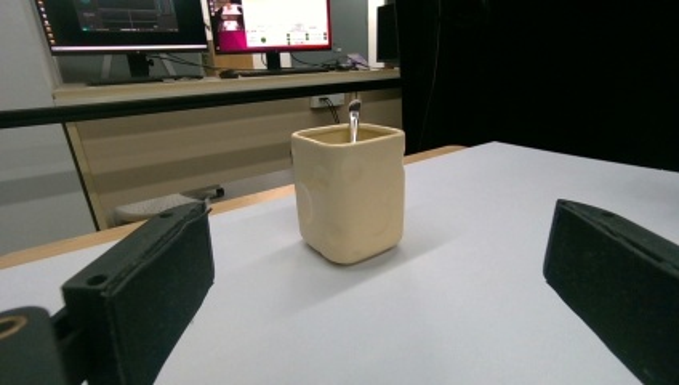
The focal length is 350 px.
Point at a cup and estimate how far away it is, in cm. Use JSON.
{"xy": [349, 191], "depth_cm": 27.3}
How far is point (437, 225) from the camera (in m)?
0.372
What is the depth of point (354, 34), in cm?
323.0
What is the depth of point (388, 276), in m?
0.286
